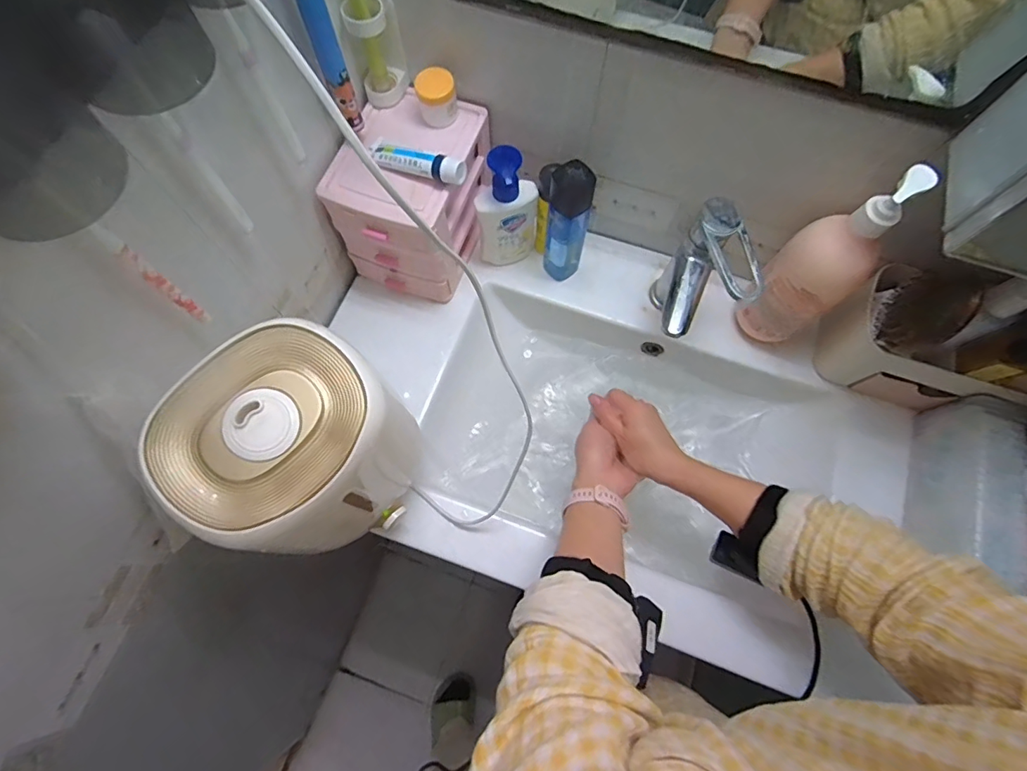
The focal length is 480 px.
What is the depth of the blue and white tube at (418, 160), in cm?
49.6
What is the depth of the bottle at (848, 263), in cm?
48.2
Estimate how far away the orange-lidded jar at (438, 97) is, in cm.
50.8
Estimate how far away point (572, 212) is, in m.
0.545
